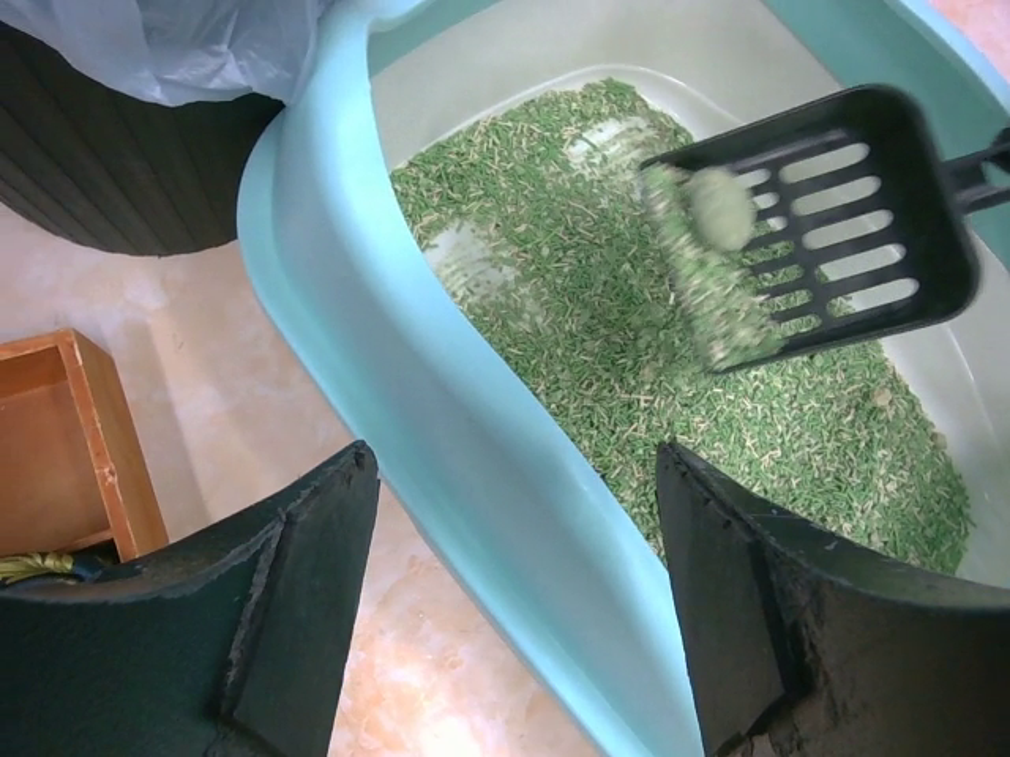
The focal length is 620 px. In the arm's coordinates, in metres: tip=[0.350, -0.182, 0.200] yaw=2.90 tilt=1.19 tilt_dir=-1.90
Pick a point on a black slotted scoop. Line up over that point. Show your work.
Black slotted scoop: pixel (860, 253)
Spot straight below the gripper: (481, 490)
Offset right in the picture ≈ 0.165 m
Offset up in the picture ≈ 0.105 m
Picture right, in the arm's axes = (cos(yaw), sin(yaw)) = (cos(2.90), sin(2.90)) = (-0.971, 0.239)
Picture up, in the arm's axes = (-sin(yaw), cos(yaw)) = (-0.239, -0.971)
Move = offset right × picture right + offset up × picture up = 0.165 × (-0.971, 0.239) + 0.105 × (-0.239, -0.971) = (-0.185, -0.063) m
Target = tip + move = (0.350, -0.182) + (-0.185, -0.063) = (0.165, -0.245) m
Length of the move = √((-0.185)² + (-0.063)²) = 0.195 m
Lined up to begin with (within 0.02 m)? 0.195 ≥ 0.02, so no
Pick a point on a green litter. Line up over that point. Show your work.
Green litter: pixel (531, 227)
Spot straight below the gripper: (481, 490)
Offset right in the picture ≈ 0.043 m
Offset up in the picture ≈ 0.170 m
Picture right, in the arm's axes = (cos(yaw), sin(yaw)) = (cos(2.90), sin(2.90)) = (-0.971, 0.239)
Picture up, in the arm's axes = (-sin(yaw), cos(yaw)) = (-0.239, -0.971)
Move = offset right × picture right + offset up × picture up = 0.043 × (-0.971, 0.239) + 0.170 × (-0.239, -0.971) = (-0.082, -0.155) m
Target = tip + move = (0.350, -0.182) + (-0.082, -0.155) = (0.268, -0.337) m
Length of the move = √((-0.082)² + (-0.155)²) = 0.175 m
Lined up to begin with (within 0.02 m)? 0.175 ≥ 0.02, so no
